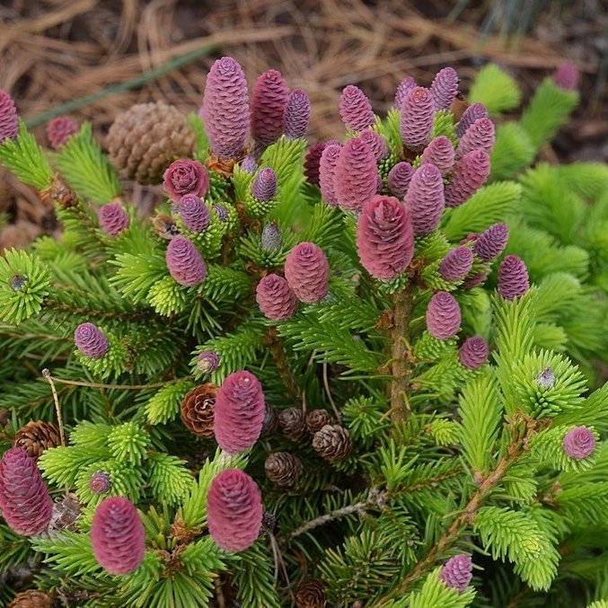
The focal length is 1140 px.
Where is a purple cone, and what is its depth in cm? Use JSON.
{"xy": [226, 109], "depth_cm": 42.3}
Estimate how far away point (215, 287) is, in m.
0.447
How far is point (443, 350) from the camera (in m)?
0.427
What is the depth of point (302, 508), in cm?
47.1
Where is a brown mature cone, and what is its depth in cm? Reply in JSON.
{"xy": [149, 141], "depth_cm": 52.5}
